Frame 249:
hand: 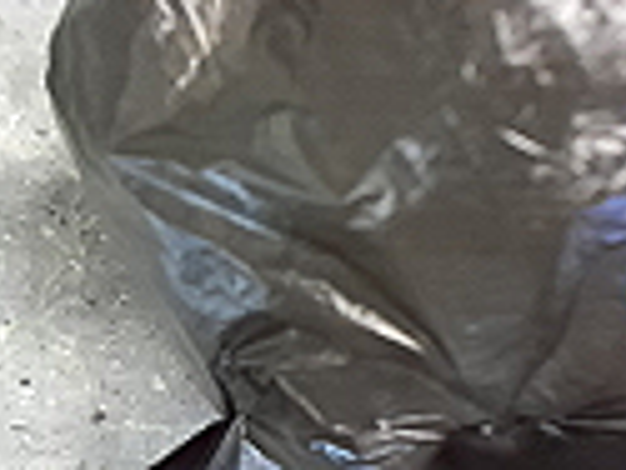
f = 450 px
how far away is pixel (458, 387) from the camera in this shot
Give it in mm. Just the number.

114

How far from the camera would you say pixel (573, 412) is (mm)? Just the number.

120

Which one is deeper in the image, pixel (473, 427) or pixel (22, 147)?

pixel (22, 147)

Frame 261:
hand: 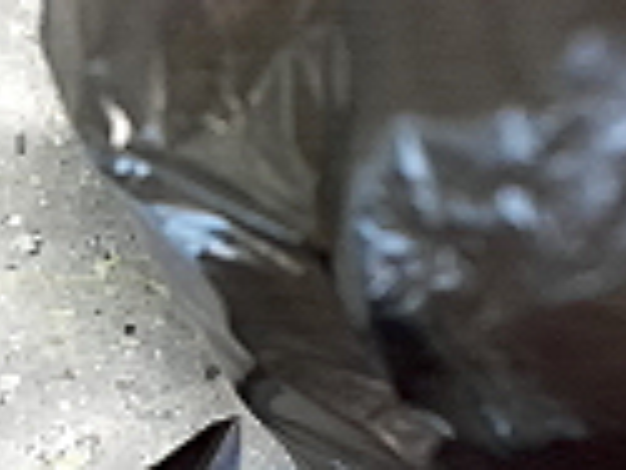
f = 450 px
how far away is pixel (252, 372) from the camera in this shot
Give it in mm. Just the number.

127

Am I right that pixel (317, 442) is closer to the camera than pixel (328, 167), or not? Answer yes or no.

No.

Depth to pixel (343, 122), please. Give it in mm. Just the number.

103

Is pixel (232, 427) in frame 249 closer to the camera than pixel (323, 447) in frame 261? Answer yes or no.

Yes.

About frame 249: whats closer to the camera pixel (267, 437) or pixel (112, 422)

pixel (267, 437)

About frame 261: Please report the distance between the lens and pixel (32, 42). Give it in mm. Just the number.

121

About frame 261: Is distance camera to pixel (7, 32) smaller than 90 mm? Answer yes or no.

No.

